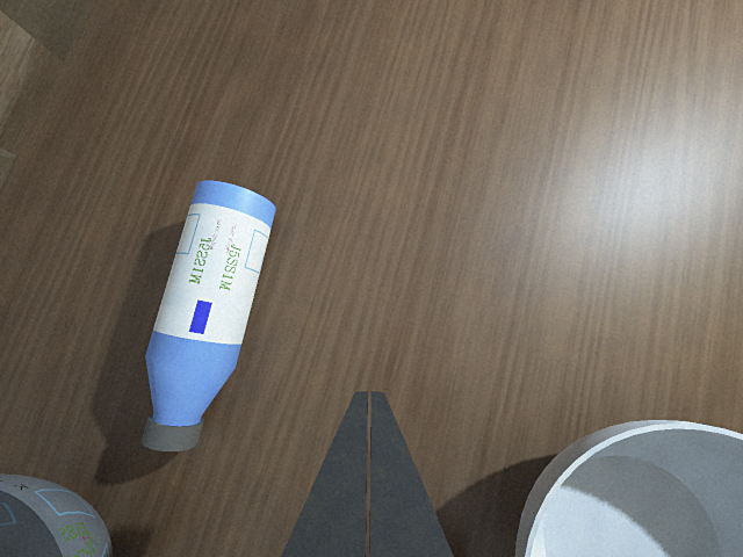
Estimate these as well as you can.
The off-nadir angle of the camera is 12 deg.
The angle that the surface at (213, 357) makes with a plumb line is 36 deg.
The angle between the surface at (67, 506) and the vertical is 21 deg.
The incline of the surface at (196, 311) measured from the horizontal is 20 deg.
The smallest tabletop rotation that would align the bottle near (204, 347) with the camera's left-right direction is 79 deg.
